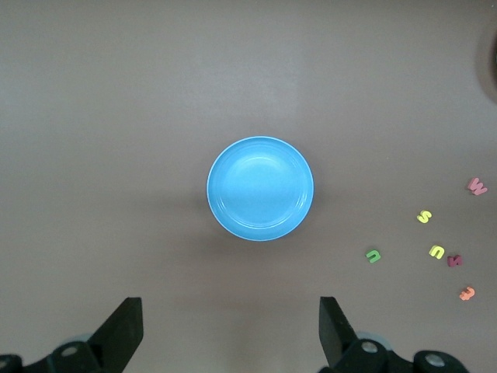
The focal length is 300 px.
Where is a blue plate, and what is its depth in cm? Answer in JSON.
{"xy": [260, 188], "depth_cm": 57.6}
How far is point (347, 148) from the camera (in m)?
0.570
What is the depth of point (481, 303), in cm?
63.3
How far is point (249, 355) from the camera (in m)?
0.644
